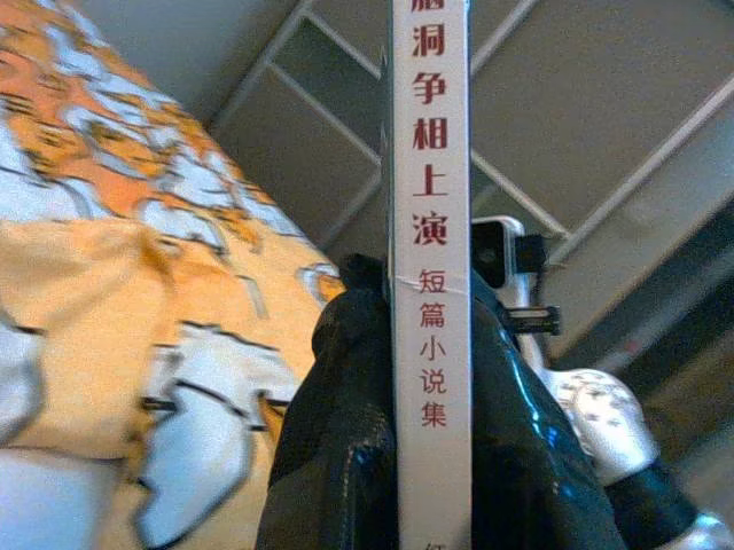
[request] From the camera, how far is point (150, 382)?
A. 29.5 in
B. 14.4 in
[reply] B
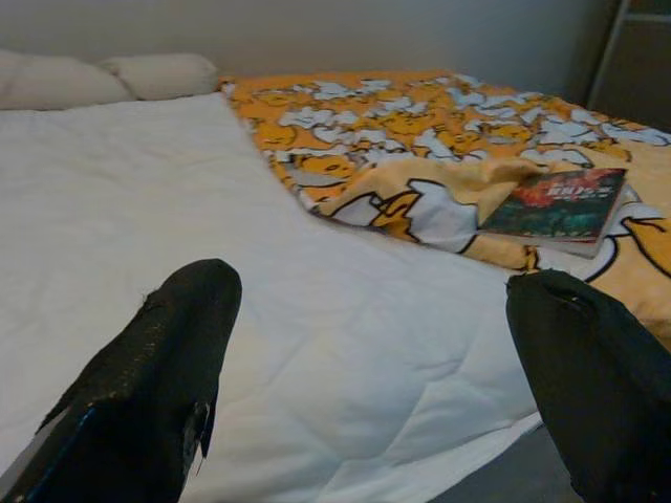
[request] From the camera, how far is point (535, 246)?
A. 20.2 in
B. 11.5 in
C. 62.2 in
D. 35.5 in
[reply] A
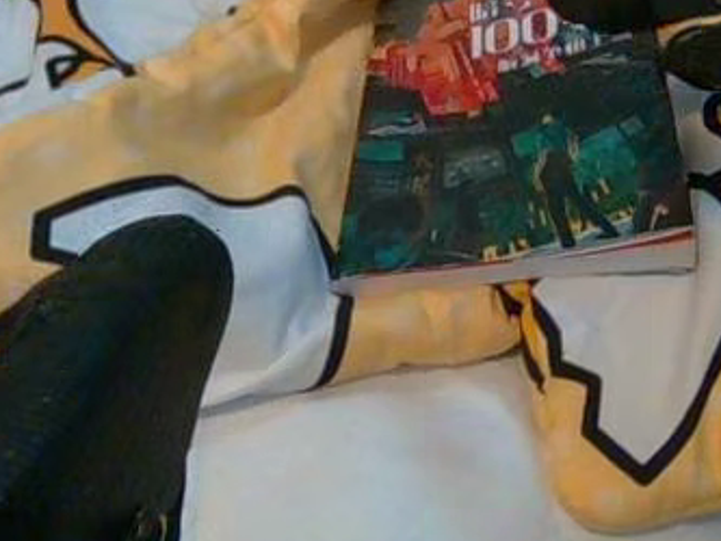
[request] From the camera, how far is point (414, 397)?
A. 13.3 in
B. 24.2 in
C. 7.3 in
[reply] A
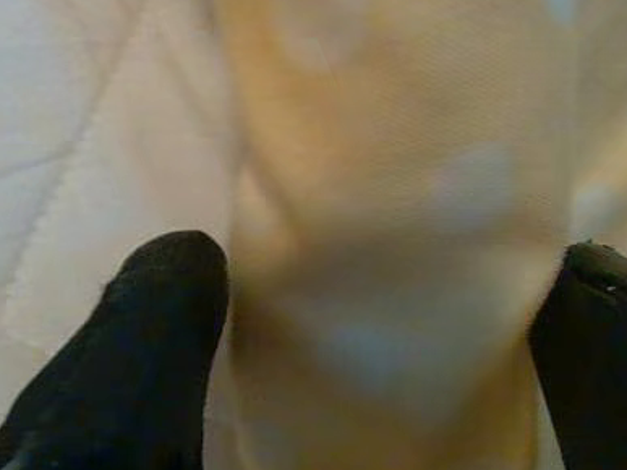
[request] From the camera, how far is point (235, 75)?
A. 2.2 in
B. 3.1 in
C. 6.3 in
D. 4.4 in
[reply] B
